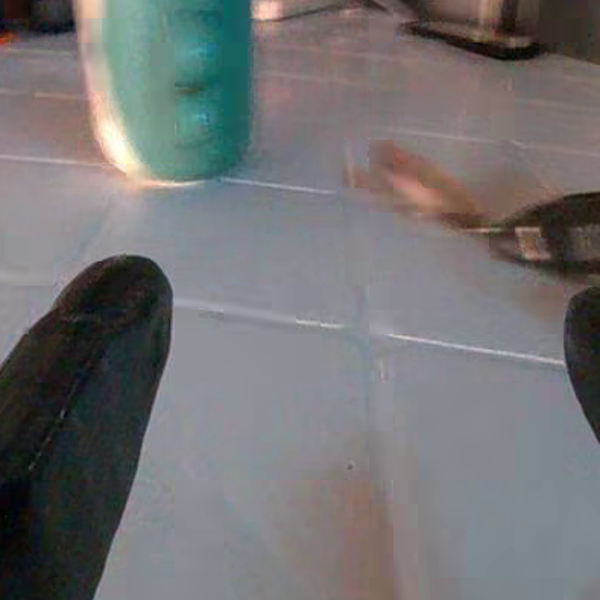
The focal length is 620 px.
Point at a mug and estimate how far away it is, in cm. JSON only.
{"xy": [163, 26], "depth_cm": 24.6}
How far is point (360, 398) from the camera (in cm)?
18.2
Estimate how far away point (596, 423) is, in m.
0.09
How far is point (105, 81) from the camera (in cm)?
27.1
